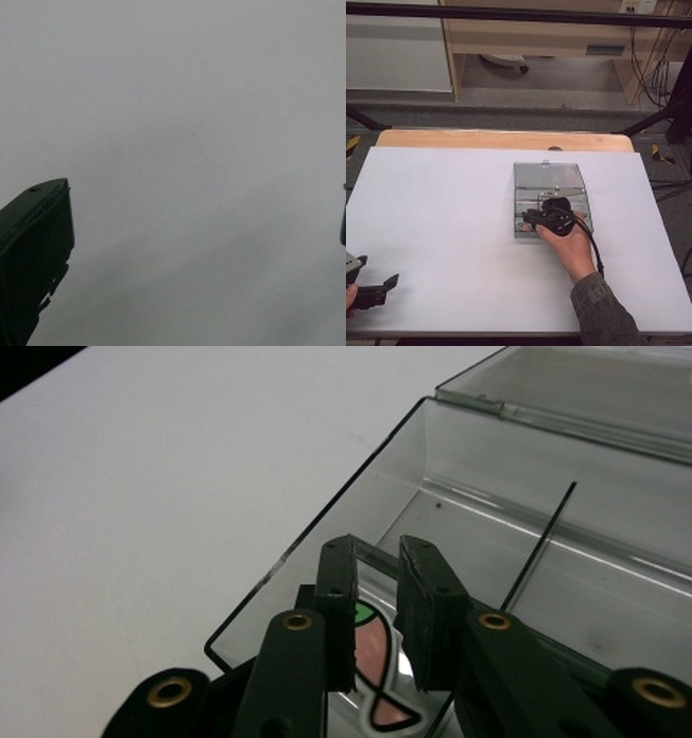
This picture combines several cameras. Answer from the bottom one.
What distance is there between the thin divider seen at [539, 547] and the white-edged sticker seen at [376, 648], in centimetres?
~7.4 cm

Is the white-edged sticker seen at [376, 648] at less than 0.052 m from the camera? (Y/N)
N

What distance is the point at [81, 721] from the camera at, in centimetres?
~14.6 cm

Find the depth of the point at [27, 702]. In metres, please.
~0.157 m

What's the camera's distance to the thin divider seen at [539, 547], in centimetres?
~13.7 cm

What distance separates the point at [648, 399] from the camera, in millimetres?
~170 mm

